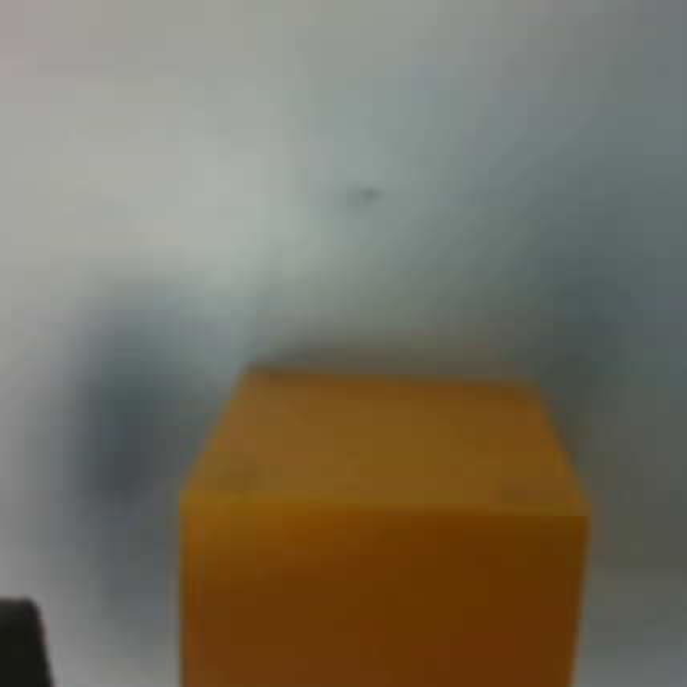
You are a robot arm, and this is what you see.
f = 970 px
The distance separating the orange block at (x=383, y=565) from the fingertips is 2.7 cm.
